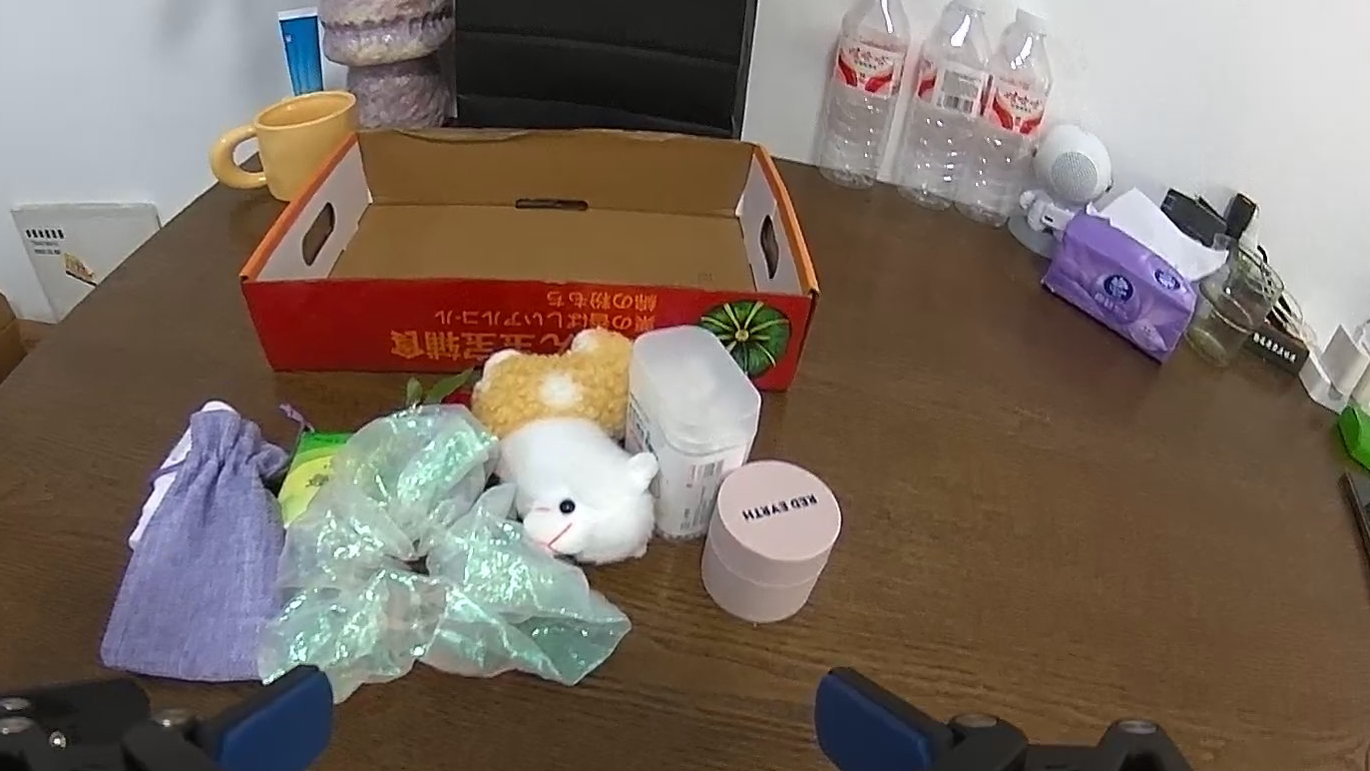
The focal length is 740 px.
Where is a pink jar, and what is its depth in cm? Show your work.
Location: (771, 540)
Edge pixels: (748, 622), (792, 465)
Size in the image = √((792 - 748)² + (622 - 465)²) = 163 px
Real size ≈ 7.3 cm
Distance from the camera = focal length · real size / size in the image = 740 · 7.3 / 163 = 33.1 cm
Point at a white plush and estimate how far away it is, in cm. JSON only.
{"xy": [577, 501], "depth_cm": 32.1}
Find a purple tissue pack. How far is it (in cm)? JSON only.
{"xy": [1120, 288], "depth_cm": 48.5}
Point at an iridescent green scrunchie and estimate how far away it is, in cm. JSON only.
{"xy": [427, 567], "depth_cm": 30.9}
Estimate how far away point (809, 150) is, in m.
0.675
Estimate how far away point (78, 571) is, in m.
0.340
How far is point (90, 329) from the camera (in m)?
0.483
